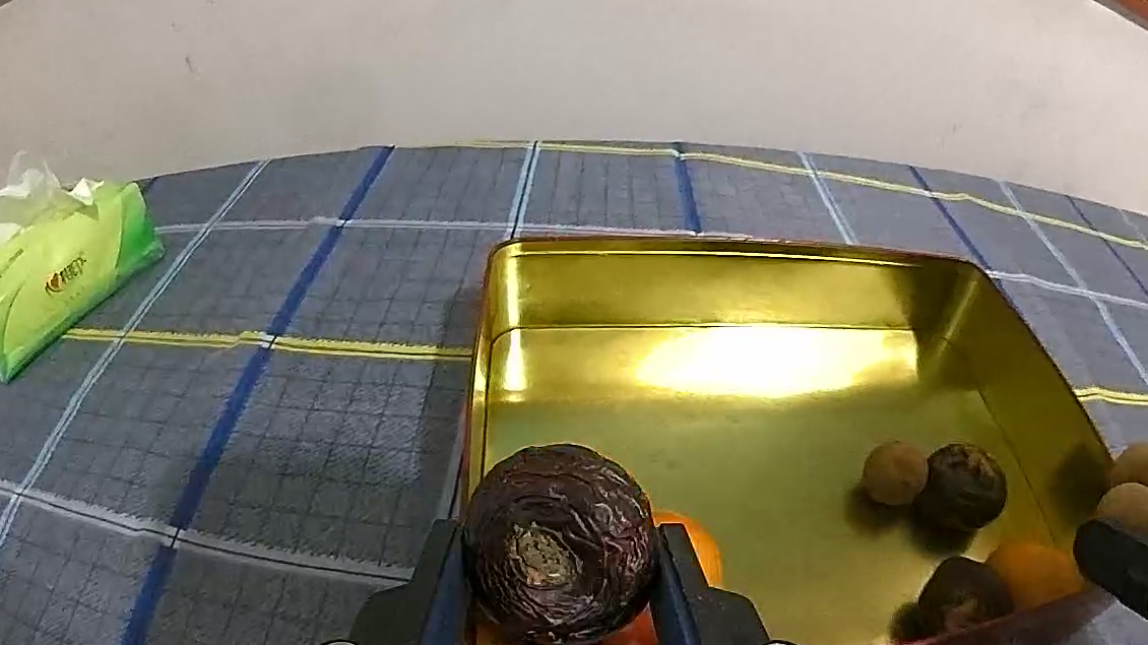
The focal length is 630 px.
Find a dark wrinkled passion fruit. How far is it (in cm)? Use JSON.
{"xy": [555, 525], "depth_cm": 10.7}
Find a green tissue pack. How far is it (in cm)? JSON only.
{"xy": [53, 250], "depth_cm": 26.4}
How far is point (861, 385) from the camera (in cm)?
26.3
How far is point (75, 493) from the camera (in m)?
0.213
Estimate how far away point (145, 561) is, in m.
0.194
